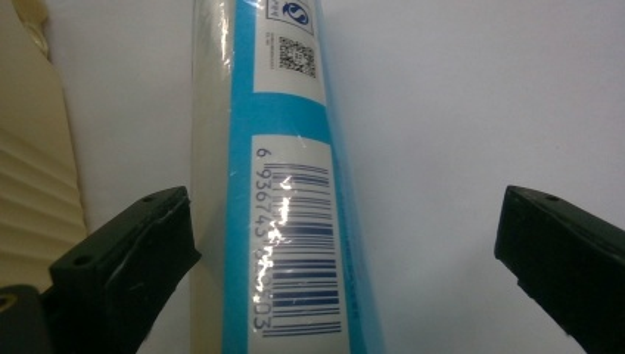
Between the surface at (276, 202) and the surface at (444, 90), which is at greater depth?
The surface at (444, 90)
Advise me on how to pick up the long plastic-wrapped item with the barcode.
Grip it gently across its narrow width.
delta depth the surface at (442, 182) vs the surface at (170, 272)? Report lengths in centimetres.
7.6 centimetres
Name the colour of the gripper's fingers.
Black.
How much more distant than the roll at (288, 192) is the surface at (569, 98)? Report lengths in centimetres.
7.9 centimetres
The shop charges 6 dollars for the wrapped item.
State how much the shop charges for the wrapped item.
The shop charges 6 dollars for it.
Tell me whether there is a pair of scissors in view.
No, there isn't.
